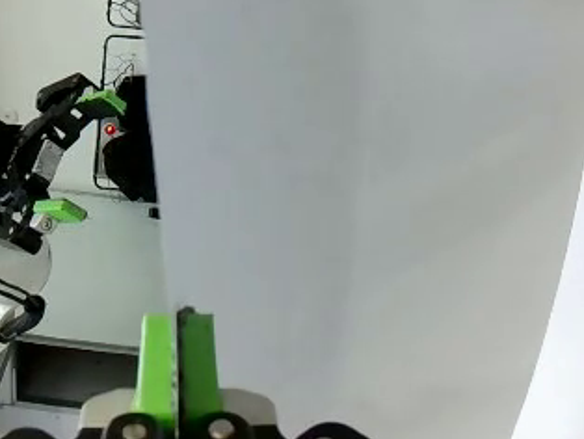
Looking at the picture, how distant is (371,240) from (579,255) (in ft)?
0.789

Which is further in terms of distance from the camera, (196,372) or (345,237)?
(345,237)

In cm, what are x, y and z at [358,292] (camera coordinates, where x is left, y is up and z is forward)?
(-1.8, -1.9, 17.7)

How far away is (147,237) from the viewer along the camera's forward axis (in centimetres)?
488.2

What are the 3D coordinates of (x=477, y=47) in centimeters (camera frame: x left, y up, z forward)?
(-4.7, 4.1, 15.8)

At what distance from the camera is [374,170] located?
6.37 inches

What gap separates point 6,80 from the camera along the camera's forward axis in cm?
411.8

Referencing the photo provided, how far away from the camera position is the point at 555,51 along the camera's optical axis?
6.55 inches

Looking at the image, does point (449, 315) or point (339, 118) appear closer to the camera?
point (339, 118)

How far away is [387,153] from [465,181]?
2.7 centimetres

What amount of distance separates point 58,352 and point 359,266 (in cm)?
560.8

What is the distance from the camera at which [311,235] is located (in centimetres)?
16.3

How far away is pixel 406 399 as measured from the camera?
0.663ft

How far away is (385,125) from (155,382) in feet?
0.261

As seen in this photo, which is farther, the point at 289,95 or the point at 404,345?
the point at 404,345

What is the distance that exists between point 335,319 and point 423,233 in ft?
0.105

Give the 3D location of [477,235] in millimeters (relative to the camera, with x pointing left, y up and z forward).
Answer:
(-52, -5, 183)

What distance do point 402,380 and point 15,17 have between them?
4.413m

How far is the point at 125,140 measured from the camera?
4.438m

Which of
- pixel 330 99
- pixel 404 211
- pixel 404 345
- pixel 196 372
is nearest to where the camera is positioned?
pixel 196 372

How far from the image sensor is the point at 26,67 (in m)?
4.108

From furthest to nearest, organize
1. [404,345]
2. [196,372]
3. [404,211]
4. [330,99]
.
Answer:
1. [404,345]
2. [404,211]
3. [330,99]
4. [196,372]

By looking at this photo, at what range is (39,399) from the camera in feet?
17.848
